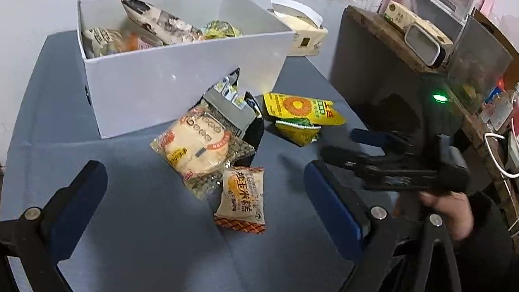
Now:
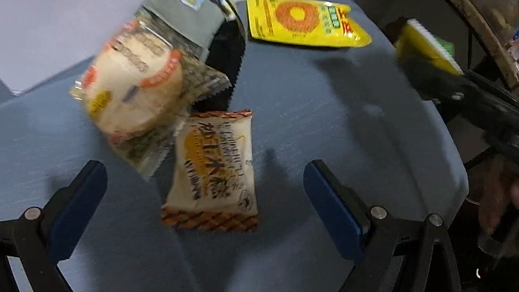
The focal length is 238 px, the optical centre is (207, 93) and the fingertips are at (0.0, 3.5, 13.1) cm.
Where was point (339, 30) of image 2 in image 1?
[324, 115]
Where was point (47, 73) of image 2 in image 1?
[130, 128]
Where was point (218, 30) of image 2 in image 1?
[252, 122]
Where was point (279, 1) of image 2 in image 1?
[285, 96]
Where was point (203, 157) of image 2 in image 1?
[238, 189]
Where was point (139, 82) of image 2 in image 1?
[206, 146]
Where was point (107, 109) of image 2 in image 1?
[183, 159]
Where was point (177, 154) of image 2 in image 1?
[223, 187]
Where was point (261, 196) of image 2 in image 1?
[267, 214]
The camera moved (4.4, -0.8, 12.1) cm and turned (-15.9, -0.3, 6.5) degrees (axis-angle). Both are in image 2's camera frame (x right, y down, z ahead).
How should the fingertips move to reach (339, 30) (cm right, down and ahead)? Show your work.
Match in image 1: (324, 115)
Lens distortion: too large to triangulate
Estimated depth ~ 20.8 cm
Right of the camera ~ 13.4 cm
Down from the camera ~ -6.3 cm
From the fingertips = (right, down, depth) - fingertips = (13.4, -6.3, 20.8) - (0.0, 3.5, 13.1) = (13.4, -9.8, 7.7) cm
Between the fingers? no
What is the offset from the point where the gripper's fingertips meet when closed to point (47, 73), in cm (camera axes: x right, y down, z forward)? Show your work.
Match in image 1: (130, 128)
Lens distortion: too large to triangulate
Estimated depth ~ 17.0 cm
Right of the camera ~ -13.7 cm
Down from the camera ~ -1.7 cm
From the fingertips = (right, down, depth) - fingertips = (-13.7, -1.7, 17.0) - (0.0, 3.5, 13.1) = (-13.7, -5.2, 3.9) cm
Between the fingers? no
